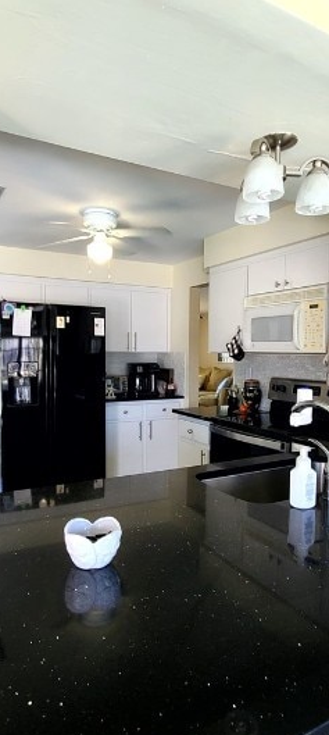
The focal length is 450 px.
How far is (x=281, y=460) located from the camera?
209 centimetres

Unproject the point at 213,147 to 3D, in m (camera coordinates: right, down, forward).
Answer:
(0.16, -0.73, 1.52)

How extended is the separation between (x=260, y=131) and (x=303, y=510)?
1.16 meters

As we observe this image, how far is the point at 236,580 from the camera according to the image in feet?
3.06

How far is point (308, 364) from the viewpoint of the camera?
10.5ft

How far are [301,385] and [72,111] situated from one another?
2.27 meters

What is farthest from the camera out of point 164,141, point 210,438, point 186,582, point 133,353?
point 133,353

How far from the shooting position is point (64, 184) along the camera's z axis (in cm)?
246

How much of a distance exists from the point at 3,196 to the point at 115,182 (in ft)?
2.44

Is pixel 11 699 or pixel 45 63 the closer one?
pixel 11 699

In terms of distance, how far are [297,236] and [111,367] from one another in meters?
2.71

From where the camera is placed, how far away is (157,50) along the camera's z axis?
1.03 meters

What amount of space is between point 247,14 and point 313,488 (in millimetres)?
1197

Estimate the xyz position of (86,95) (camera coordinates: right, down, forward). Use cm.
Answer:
(-21, -72, 122)

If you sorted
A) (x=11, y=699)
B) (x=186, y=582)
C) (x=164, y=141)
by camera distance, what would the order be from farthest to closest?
(x=164, y=141), (x=186, y=582), (x=11, y=699)

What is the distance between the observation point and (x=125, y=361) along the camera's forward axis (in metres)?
5.08

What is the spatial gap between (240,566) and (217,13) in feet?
3.73

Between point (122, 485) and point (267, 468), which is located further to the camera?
point (267, 468)

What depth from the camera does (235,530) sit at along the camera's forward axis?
3.93ft

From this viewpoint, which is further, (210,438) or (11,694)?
(210,438)

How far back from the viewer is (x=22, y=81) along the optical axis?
1.16m

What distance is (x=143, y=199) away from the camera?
268 cm

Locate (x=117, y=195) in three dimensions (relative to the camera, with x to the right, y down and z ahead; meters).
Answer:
(-0.27, -0.98, 2.62)
